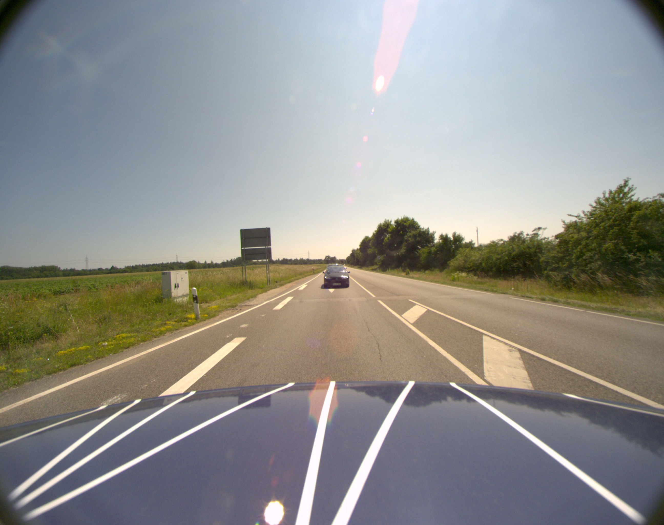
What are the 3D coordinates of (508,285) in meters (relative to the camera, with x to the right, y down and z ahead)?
(10.49, 1.19, 13.95)

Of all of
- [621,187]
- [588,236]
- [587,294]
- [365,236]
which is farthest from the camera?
[365,236]

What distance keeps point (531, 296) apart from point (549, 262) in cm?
487

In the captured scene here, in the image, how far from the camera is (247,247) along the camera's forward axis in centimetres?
1752

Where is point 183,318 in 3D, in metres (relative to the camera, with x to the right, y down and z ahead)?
(-5.10, 1.80, 7.93)

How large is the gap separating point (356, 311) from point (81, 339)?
7.44 meters

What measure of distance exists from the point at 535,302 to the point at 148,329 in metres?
13.2

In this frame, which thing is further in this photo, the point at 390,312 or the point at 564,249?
the point at 564,249

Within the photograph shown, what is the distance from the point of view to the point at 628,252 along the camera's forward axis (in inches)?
407

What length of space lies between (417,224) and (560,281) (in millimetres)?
32897

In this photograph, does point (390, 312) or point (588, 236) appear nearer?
point (390, 312)

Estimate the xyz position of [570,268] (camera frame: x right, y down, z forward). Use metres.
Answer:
(12.61, 0.16, 12.41)

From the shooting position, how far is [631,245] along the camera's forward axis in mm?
10251

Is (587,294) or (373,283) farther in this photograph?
(373,283)

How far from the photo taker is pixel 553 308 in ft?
25.7

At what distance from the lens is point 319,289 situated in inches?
590

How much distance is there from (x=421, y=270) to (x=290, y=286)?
20026mm

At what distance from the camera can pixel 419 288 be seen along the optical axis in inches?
562

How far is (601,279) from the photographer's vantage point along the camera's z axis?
9.19m

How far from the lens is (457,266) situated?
2322 cm

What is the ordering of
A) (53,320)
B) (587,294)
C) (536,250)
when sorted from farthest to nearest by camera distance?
(536,250), (587,294), (53,320)

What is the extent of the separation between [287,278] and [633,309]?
24.9m

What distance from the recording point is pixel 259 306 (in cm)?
963
